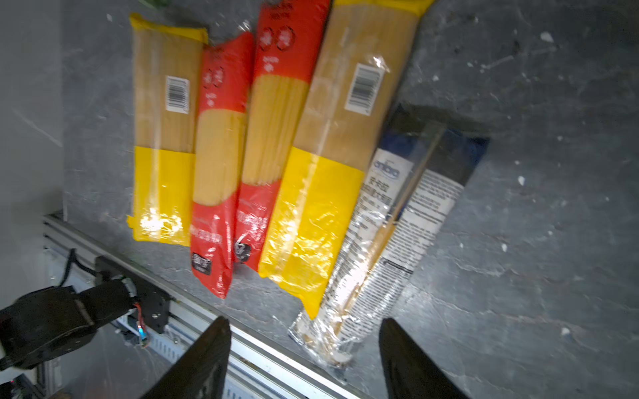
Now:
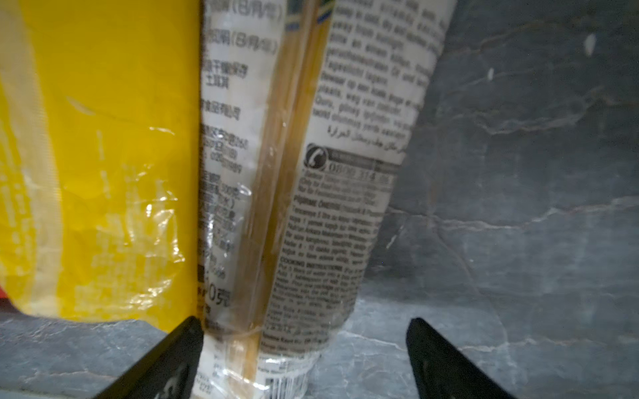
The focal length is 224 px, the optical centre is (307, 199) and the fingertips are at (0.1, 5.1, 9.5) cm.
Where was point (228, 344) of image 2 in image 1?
[329, 317]
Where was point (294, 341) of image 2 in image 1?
[357, 324]
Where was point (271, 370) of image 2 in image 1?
[345, 334]
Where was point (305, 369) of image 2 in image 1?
[358, 340]
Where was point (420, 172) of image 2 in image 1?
[427, 273]
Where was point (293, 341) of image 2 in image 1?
[357, 324]
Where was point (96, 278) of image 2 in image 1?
[296, 274]
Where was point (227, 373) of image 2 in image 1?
[326, 330]
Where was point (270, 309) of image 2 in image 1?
[352, 307]
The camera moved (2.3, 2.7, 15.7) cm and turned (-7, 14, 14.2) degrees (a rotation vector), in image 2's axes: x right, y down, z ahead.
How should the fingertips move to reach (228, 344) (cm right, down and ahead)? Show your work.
Match in image 1: (329, 317)
Lens distortion: small
With the camera's turn undone = (329, 317) rotated by (7, -14, -14.2) degrees = (298, 282)
Disparity in x = 298 − 228 = 70 px
Pixels from centre = 298 − 307 = -9 px
Depth = (focal length × move right − pixels from centre × move ahead) ÷ disparity = (224 × 2.3 − (-9) × 15.7) ÷ 70 = (515.2 − (-141.3)) ÷ 70 = 656.5 ÷ 70 = 9.4 cm
Right of the camera ≈ -3.3 cm
Down from the camera ≈ 5.7 cm
From the fingertips = (right, down, depth) − fingertips = (-3.3, 5.7, 9.4) − (0.1, 5.1, 9.5) = (-3.4, 0.6, -0.1) cm
Between the fingers? maybe
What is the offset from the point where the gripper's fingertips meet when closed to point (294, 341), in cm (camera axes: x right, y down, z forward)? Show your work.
Match in image 1: (357, 324)
Lens distortion: small, but non-square pixels can throw off triangulation
Estimated depth ≈ 9.2 cm
Right of the camera ≈ -0.6 cm
Down from the camera ≈ 5.4 cm
From the fingertips = (right, down, depth) − fingertips = (-0.6, 5.4, 9.2) − (0.1, 5.1, 9.5) = (-0.7, 0.3, -0.3) cm
Between the fingers? yes
